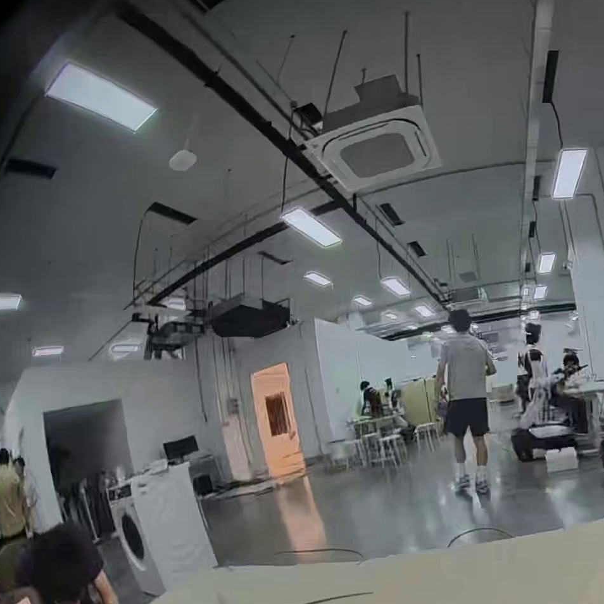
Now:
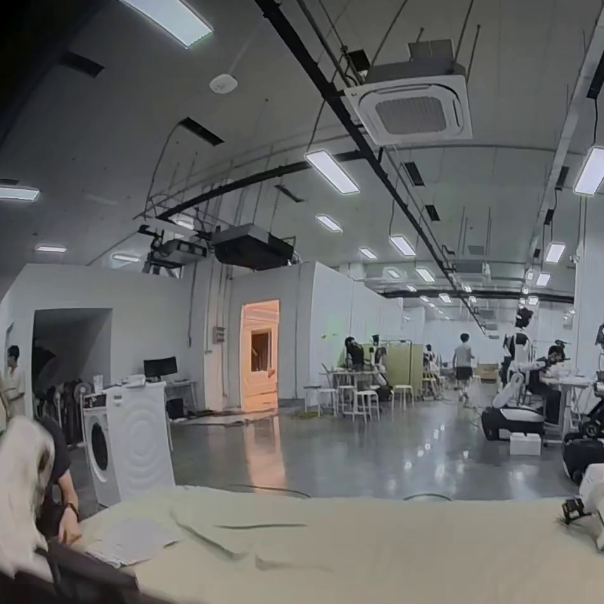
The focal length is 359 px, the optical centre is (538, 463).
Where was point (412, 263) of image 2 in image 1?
[408, 301]
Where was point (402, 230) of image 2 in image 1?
[392, 271]
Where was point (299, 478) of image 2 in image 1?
[340, 535]
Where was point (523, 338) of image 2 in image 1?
[537, 354]
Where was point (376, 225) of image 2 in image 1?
[365, 271]
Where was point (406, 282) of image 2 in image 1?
[406, 322]
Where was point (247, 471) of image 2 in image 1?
[287, 536]
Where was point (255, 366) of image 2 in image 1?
[275, 431]
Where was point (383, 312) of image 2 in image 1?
[390, 355]
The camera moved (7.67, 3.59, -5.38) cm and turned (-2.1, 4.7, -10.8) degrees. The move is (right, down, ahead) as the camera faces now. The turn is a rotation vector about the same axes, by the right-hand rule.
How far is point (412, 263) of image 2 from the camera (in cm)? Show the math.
Same point in image 1: (408, 301)
Lens distortion: too large to triangulate
Depth by eye ~ 655.1 cm
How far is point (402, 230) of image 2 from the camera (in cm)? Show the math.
Same point in image 1: (392, 271)
Lens distortion: too large to triangulate
Depth by eye ~ 601.4 cm
